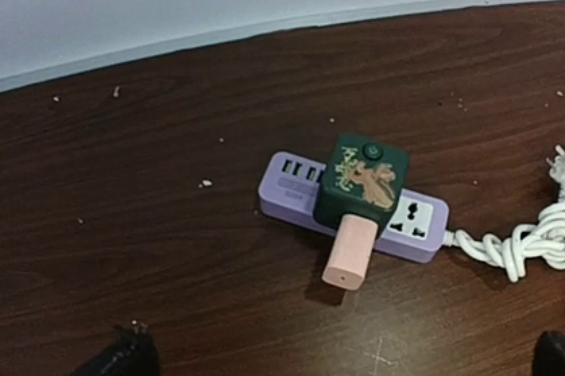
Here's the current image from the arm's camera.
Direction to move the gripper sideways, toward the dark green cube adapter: right.
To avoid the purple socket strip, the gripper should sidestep left.
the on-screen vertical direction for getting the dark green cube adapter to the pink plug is down
